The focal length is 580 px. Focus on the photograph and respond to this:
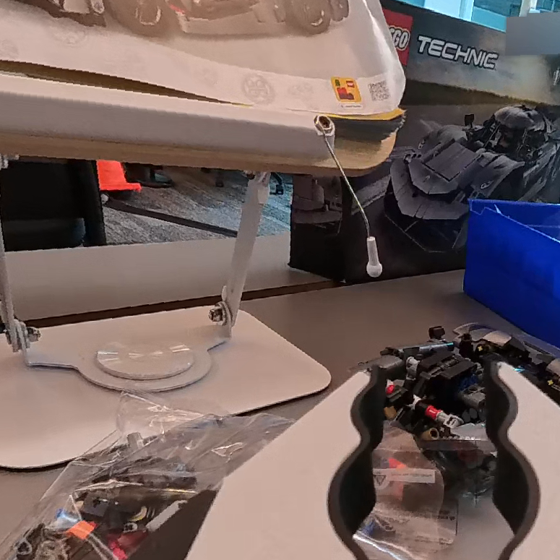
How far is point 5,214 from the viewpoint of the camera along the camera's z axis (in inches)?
55.00

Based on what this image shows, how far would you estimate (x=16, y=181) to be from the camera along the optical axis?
138.4 centimetres

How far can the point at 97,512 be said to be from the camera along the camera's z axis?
293 mm

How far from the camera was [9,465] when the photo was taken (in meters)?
0.339

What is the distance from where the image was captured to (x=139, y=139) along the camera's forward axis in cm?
35.7

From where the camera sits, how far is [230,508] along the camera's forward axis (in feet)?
0.292
